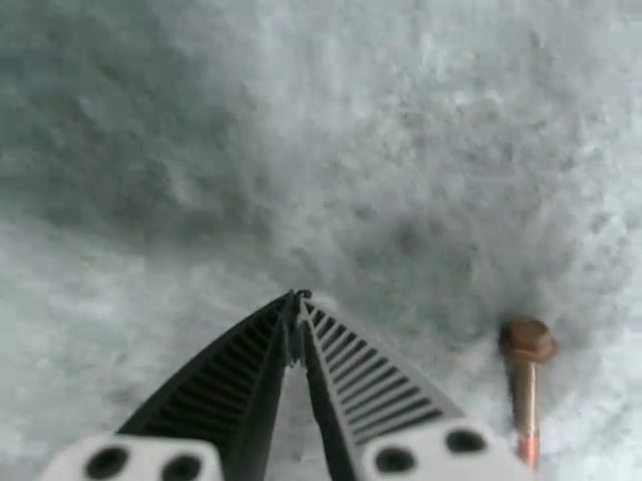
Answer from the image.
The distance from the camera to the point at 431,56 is 5.6 inches.
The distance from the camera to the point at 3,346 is 4.7 inches.
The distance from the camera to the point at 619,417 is 8.3 inches.
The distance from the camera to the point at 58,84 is 4.5 inches.
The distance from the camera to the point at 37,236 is 4.6 inches.
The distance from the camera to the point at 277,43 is 5.0 inches.
